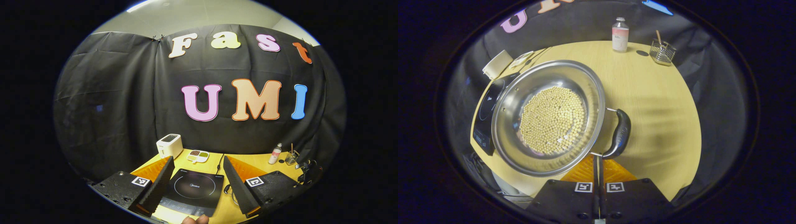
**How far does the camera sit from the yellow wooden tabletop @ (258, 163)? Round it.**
49 cm, roughly.

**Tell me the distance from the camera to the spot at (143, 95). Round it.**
Close to 69 cm.

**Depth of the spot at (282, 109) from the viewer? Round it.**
Depth: 47 cm.

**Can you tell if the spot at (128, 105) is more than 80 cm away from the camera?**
No.

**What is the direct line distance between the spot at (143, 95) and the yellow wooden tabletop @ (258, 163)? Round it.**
About 101 cm apart.

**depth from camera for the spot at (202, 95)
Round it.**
That's 63 cm.

